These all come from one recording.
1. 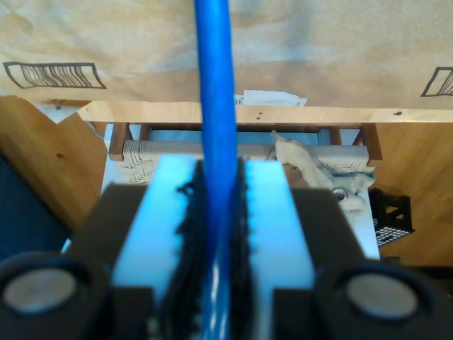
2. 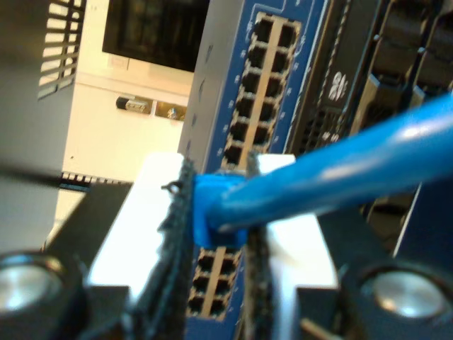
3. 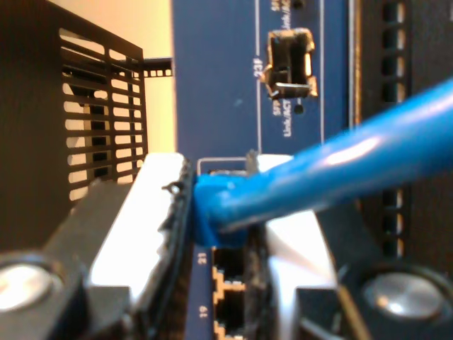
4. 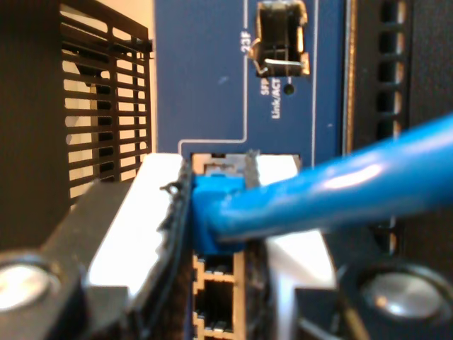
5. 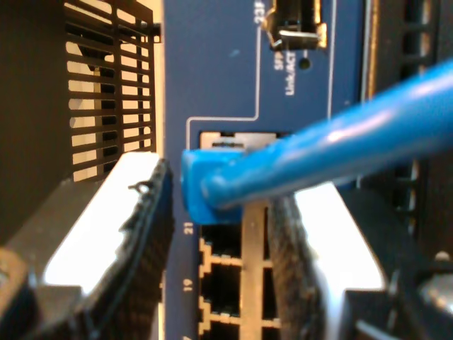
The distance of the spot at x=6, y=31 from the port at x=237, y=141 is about 0.2 m.
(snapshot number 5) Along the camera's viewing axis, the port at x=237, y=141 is 0.1 m out.
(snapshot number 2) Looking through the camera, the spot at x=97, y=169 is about 2.6 m away.
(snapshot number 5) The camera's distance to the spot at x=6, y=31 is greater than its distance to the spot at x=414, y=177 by 0.2 m.
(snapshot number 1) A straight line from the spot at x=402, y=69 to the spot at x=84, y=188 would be 2.5 m long.
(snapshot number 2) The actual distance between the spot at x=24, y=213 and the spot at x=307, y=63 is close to 0.4 m.
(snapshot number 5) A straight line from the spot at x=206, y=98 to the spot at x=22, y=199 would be 0.2 m long.
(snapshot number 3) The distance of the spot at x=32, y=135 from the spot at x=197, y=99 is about 0.2 m.
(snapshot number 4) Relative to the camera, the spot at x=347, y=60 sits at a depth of 0.1 m.
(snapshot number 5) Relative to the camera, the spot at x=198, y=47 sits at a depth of 0.1 m.
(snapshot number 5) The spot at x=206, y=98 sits 0.1 m from the camera.
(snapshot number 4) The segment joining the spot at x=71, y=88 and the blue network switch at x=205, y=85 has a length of 0.3 m.
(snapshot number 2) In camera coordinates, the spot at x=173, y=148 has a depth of 2.6 m.
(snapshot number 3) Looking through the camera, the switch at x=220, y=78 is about 0.1 m away.
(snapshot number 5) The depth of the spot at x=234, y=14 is 0.1 m.
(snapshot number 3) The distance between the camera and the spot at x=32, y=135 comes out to 0.3 m.
